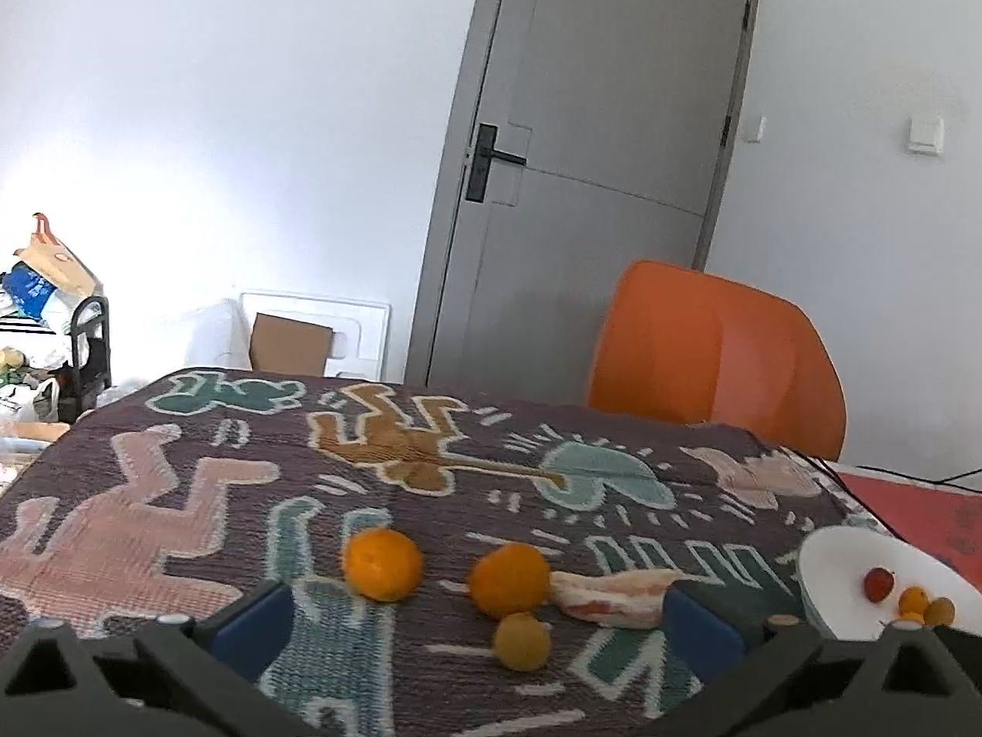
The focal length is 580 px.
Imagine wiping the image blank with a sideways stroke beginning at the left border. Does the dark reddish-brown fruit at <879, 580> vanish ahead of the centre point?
no

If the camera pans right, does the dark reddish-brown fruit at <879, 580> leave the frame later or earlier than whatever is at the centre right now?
later

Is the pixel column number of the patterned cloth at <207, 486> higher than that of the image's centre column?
no

